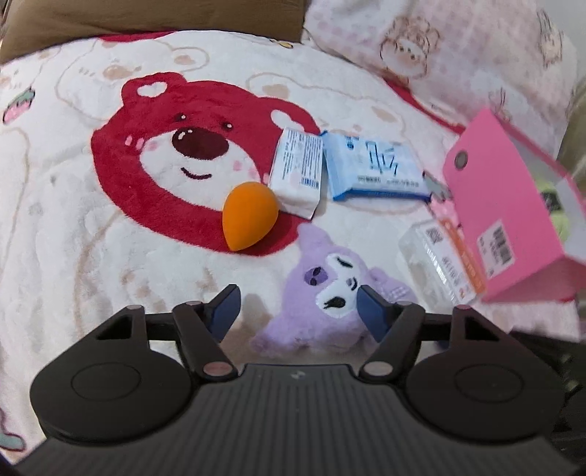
The depth of the orange sponge at [249, 216] is eighteen centimetres.
Point [218, 67] has a depth from the camera of thirty centimetres.
As far as I can tell, point [96, 103] is twenty-three centimetres from the camera.
Point [237, 321] is at a depth of sixteen centimetres.
In this image, the depth of the bed blanket at [73, 220] is roughly fifteen centimetres.
Out of the purple plush at [326, 289] and point [464, 29], the one further from the camera is point [464, 29].
The Euclidean distance from the bed blanket at [73, 220] to the orange sponge at [249, 216] measures fourteen centimetres.
